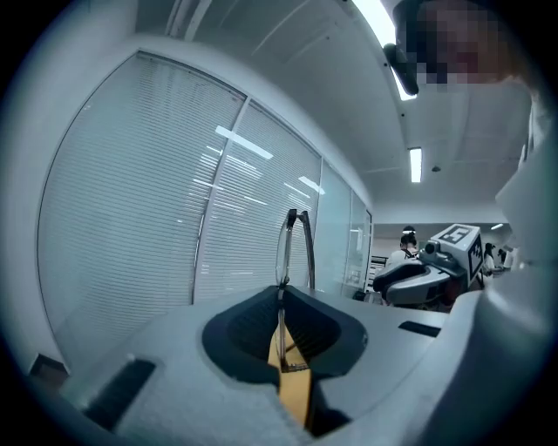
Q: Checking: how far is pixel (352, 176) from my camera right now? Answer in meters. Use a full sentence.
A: From the viewpoint of this photo, pixel (352, 176) is 2.25 metres away.
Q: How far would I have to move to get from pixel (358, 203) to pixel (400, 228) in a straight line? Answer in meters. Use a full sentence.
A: Pixel (358, 203) and pixel (400, 228) sit about 2.28 metres from each other.
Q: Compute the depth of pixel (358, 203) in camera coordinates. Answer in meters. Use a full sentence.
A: Pixel (358, 203) lies at roughly 2.47 metres from the camera.
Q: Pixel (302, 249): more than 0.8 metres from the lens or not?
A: Yes
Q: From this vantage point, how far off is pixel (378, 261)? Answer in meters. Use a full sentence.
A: The distance from the camera to pixel (378, 261) comes out to 3.37 metres.
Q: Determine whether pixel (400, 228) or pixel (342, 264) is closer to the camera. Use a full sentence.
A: In this photo, of pixel (400, 228) and pixel (342, 264), the one closer to the camera is pixel (342, 264).
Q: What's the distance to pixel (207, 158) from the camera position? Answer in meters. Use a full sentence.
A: The depth at pixel (207, 158) is 0.71 metres.
